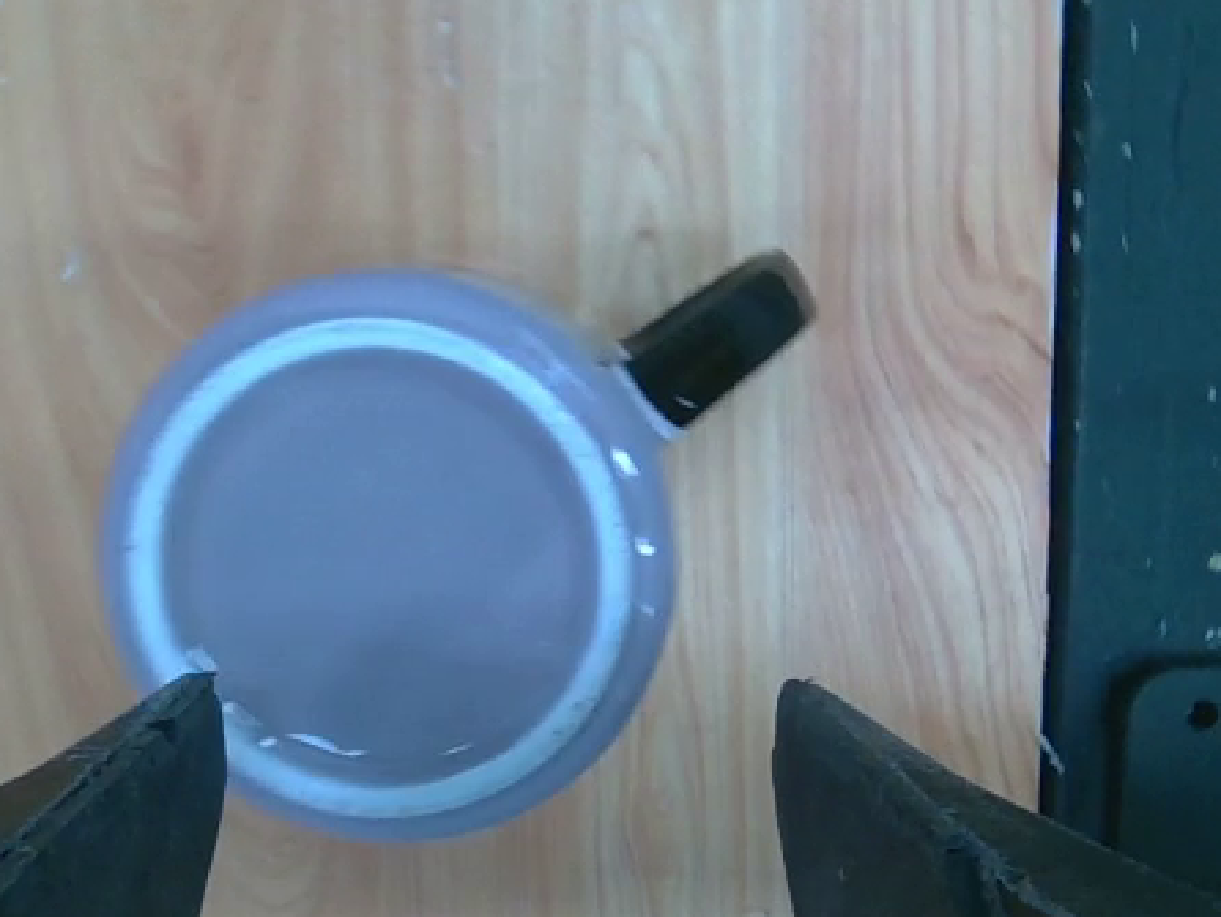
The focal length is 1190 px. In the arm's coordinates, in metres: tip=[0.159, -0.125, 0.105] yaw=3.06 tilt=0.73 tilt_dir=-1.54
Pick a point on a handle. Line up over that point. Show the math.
Handle: at (740, 318)
Where the gripper would land: (510, 674)
Offset right in the image ≈ 0.033 m
Offset up in the image ≈ 0.050 m
Image right, in the arm's axes = (cos(yaw), sin(yaw)) = (cos(3.06), sin(3.06)) = (-0.997, 0.082)
Image up, in the arm's axes = (-sin(yaw), cos(yaw)) = (-0.082, -0.997)
Move = offset right × image right + offset up × image up = 0.033 × (-0.997, 0.082) + 0.050 × (-0.082, -0.997) = (-0.037, -0.047) m
Goal = tip + move = (0.159, -0.125) + (-0.037, -0.047) = (0.122, -0.172) m
Distance to move = √((-0.037)² + (-0.047)²) = 0.060 m
Lined up already (within 0.02 m)? 0.060 ≥ 0.02, so no
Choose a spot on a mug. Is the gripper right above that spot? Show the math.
Mug: at (387, 515)
Where the gripper would land: (510, 674)
Offset right in the image ≈ -0.017 m
Offset up in the image ≈ 0.022 m
Image right, in the arm's axes = (cos(yaw), sin(yaw)) = (cos(3.06), sin(3.06)) = (-0.997, 0.082)
Image up, in the arm's axes = (-sin(yaw), cos(yaw)) = (-0.082, -0.997)
Move = offset right × image right + offset up × image up = -0.017 × (-0.997, 0.082) + 0.022 × (-0.082, -0.997) = (0.015, -0.023) m
Goal = tip + move = (0.159, -0.125) + (0.015, -0.023) = (0.174, -0.148) m
Distance to move = √(0.015² + (-0.023)²) = 0.027 m
Lined up (within 0.02 m)? 0.027 ≥ 0.02, so no
